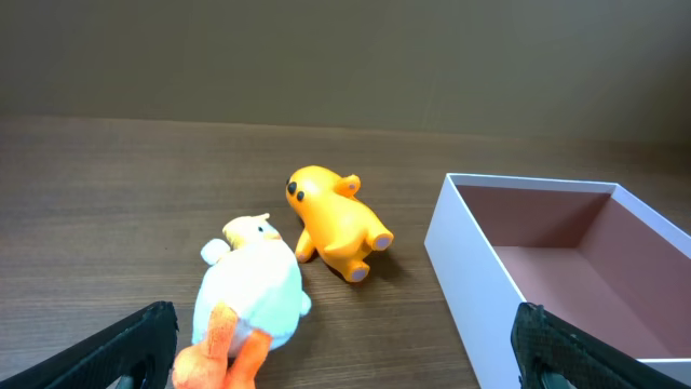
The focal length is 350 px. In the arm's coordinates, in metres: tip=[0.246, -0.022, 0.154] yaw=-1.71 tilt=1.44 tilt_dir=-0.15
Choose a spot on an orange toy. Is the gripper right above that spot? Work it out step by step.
Orange toy: at (343, 231)
Going straight down, the gripper lands: below the picture
Offset right in the picture ≈ 0.011 m
Offset up in the picture ≈ 0.178 m
Picture right, in the arm's axes = (cos(yaw), sin(yaw)) = (cos(-1.71), sin(-1.71)) = (-0.139, -0.990)
Picture up, in the arm's axes = (-sin(yaw), cos(yaw)) = (0.990, -0.139)
Move = offset right × picture right + offset up × picture up = 0.011 × (-0.139, -0.990) + 0.178 × (0.990, -0.139) = (0.175, -0.036) m
New position = tip + move = (0.246, -0.022) + (0.175, -0.036) = (0.421, -0.058) m
Distance to move = √(0.175² + (-0.036)²) = 0.179 m
Lined up (within 0.02 m)? 0.179 ≥ 0.02, so no
